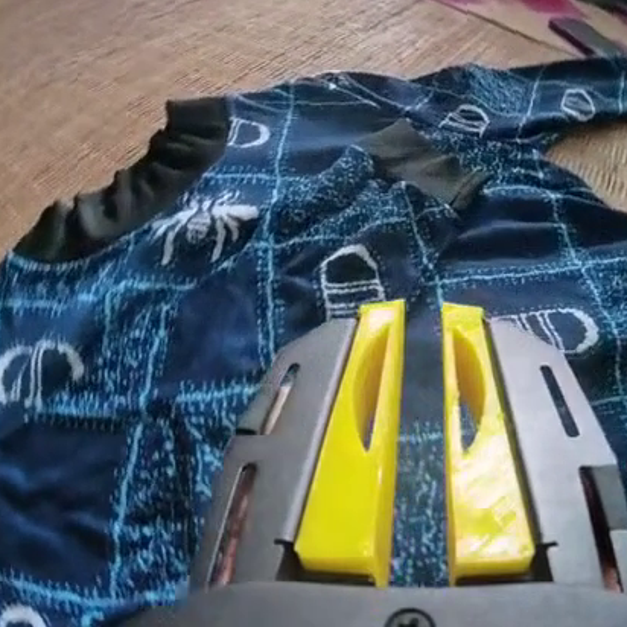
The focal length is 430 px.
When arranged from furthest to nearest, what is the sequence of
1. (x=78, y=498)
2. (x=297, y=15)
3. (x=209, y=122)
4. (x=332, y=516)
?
(x=297, y=15) → (x=209, y=122) → (x=78, y=498) → (x=332, y=516)

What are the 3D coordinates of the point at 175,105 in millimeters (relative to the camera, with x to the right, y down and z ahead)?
(-168, -232, 459)

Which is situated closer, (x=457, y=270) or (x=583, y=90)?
(x=457, y=270)

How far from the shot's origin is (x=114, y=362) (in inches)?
12.89

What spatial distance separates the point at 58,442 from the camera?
0.973 ft

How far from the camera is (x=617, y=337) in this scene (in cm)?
28.9

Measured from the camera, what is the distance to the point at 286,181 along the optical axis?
0.424 m

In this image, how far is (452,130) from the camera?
45.2cm

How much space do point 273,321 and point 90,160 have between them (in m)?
0.330

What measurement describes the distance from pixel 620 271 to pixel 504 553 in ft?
1.240

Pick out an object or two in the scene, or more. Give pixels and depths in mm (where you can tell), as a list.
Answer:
- woven straw mat (38, 92)
- blue long sleeve (267, 274): 360 mm

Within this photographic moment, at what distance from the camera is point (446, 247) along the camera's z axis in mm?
368

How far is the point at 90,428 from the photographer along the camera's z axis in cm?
30.2

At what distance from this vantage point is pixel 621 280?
32.5 cm

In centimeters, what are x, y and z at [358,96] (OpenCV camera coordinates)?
(4.5, -26.3, 48.4)

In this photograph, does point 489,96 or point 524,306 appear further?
point 489,96

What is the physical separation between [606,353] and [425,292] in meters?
0.159

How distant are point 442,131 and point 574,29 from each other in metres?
0.625
